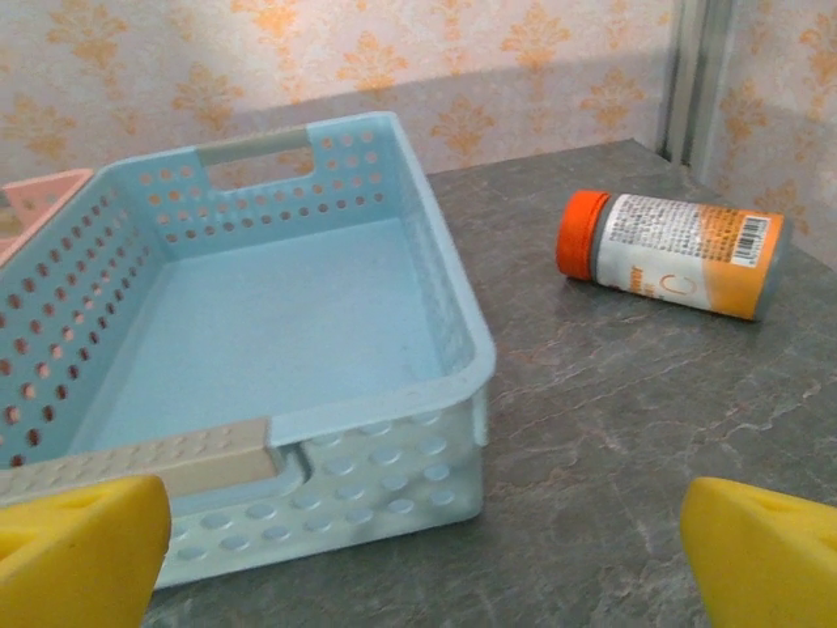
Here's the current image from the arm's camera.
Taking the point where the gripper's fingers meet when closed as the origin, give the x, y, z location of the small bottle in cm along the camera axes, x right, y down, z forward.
(13.6, -6.2, 15.6)
